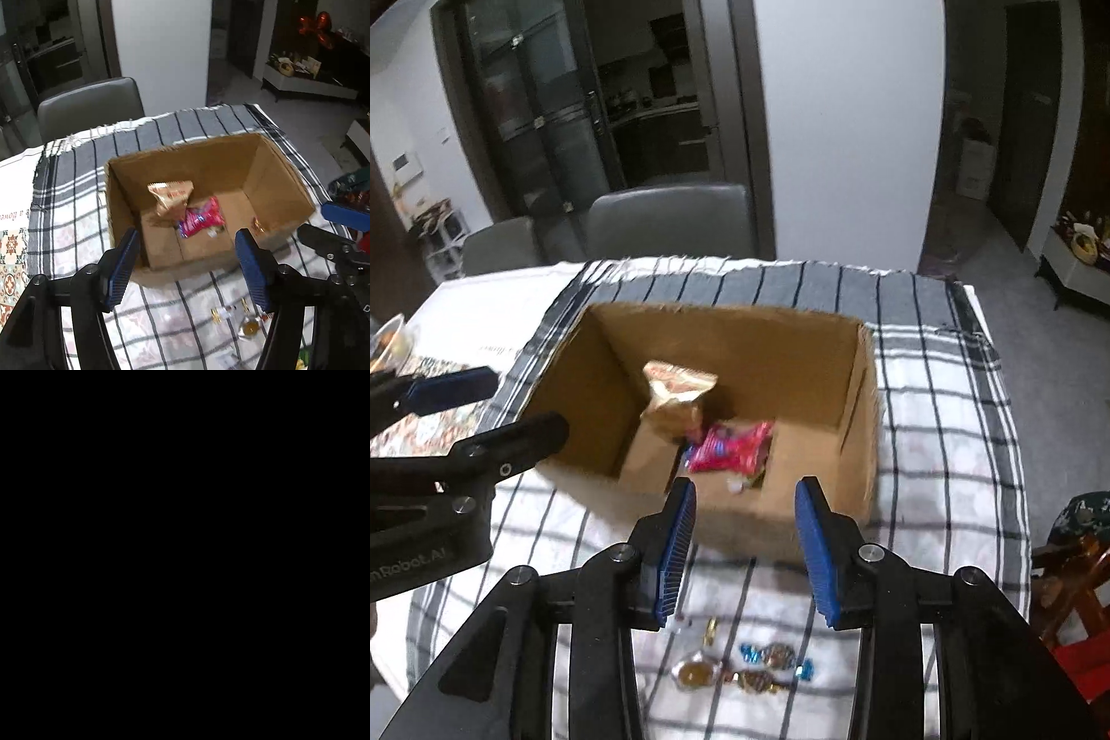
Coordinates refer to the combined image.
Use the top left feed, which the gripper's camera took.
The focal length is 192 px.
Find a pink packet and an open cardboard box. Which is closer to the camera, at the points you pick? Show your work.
Pink packet: pixel (202, 217), depth ≈ 31.9 cm
Open cardboard box: pixel (280, 170), depth ≈ 24.9 cm
Compare the depths: 24.9 < 31.9
Closer to the camera: open cardboard box
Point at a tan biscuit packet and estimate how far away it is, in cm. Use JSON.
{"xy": [173, 199], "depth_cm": 28.5}
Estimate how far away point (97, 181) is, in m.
0.402
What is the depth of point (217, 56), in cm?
282.1
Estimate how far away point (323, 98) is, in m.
2.270
